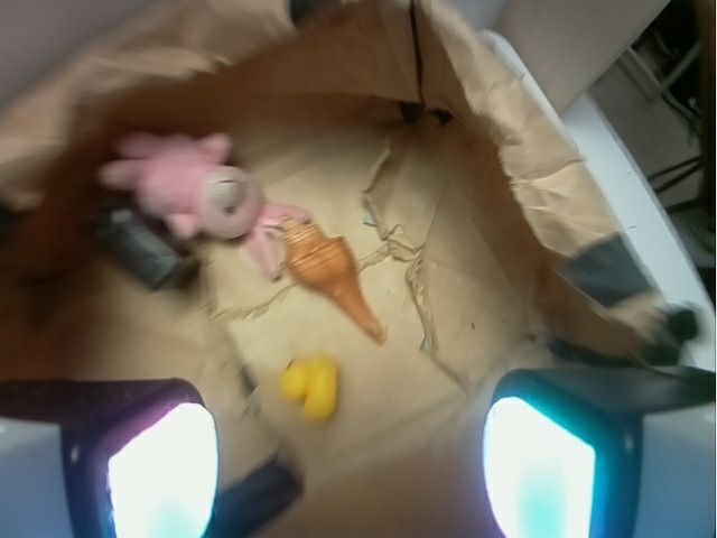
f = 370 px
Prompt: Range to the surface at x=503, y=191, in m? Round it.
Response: 0.20 metres

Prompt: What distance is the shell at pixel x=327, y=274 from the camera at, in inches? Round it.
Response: 8 inches

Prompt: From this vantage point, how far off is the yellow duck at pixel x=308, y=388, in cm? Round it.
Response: 19 centimetres

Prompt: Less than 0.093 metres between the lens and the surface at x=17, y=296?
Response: No

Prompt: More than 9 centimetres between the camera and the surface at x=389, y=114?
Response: Yes

